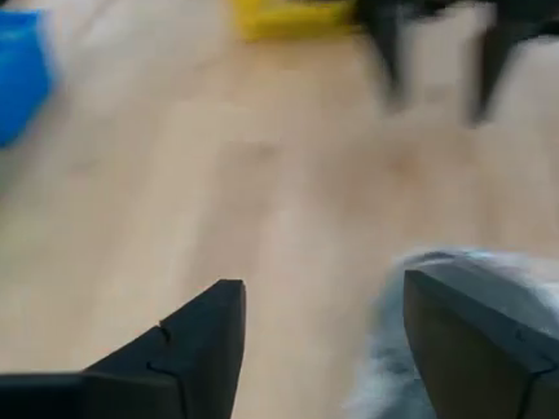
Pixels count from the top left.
Operator: Find the depth of the spot at x=202, y=237. Answer in a sentence.
Robot: The depth is 27.4 cm.
Operator: I'm trying to figure out if the spot at x=334, y=97 or the spot at x=193, y=264 is closer to the camera. Which? Tell me briefly.
Robot: Looks like the spot at x=193, y=264.
Operator: How far is the spot at x=551, y=34 from the spot at x=193, y=264? Tell me briefly.
Robot: Around 25.6 cm.
